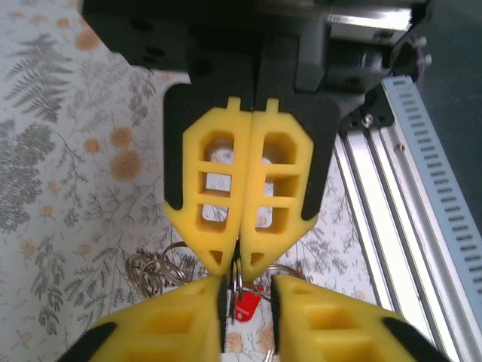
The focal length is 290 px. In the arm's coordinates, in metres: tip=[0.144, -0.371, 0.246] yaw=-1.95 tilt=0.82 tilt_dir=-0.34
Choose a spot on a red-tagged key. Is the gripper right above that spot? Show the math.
Red-tagged key: pixel (246, 307)
Going straight down, the gripper lands at: (250, 289)
Gap right in the image ≈ -0.012 m
Gap up in the image ≈ -0.015 m
Image right, in the arm's axes = (cos(yaw), sin(yaw)) = (cos(-1.95), sin(-1.95)) = (-0.370, -0.929)
Image up, in the arm's axes = (-sin(yaw), cos(yaw)) = (0.929, -0.370)
Move = gap right * image right + gap up * image up = -0.012 * (-0.370, -0.929) + (-0.015) * (0.929, -0.370) = (-0.009, 0.017) m
New position = tip + move = (0.144, -0.371) + (-0.009, 0.017) = (0.135, -0.354) m
Distance to move = sqrt((-0.009)^2 + 0.017^2) = 0.019 m
Lined up (within 0.02 m)? 0.019 < 0.02, so yes
